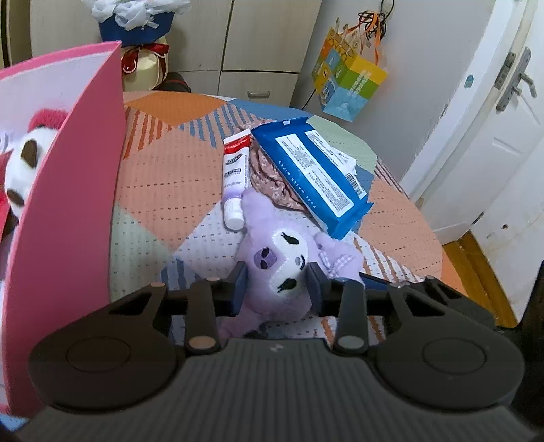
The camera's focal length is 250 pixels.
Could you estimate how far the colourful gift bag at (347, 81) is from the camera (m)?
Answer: Around 0.581 metres
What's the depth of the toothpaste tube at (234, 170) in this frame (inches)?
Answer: Around 8.8 inches
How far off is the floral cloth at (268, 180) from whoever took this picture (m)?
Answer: Around 0.234 metres
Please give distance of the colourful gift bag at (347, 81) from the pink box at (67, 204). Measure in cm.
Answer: Around 65.7 centimetres
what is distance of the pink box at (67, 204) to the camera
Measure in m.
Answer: Around 0.093 metres
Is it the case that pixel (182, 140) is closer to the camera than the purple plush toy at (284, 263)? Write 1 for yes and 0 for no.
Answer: 0
